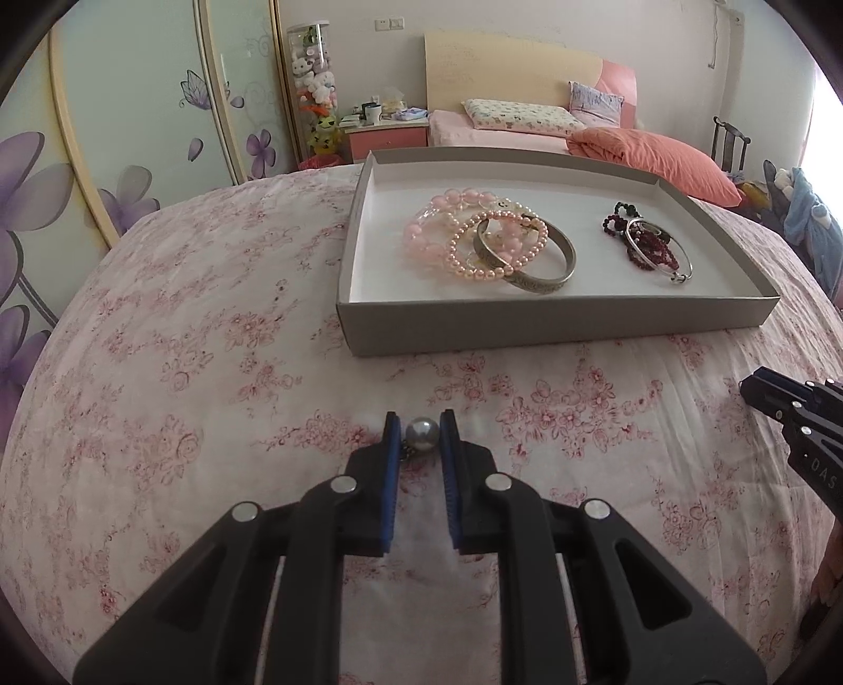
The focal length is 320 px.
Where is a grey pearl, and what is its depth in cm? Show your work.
Pixel: (422, 431)
Edges: (419, 451), (424, 417)
Size in the image = sqrt((424 - 419)^2 + (451 - 417)^2) = 34 px
True size: about 1.4 cm
Depth = focal length * true size / size in the image = 320 * 1.4 / 34 = 13.2 cm
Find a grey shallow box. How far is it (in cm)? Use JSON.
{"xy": [396, 305], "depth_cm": 12.5}
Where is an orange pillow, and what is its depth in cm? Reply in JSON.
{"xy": [663, 155], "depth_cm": 78.4}
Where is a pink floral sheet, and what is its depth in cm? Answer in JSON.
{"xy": [200, 381], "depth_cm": 14.4}
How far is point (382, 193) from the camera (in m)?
0.26
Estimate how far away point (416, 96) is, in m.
1.59
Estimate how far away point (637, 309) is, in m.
0.13
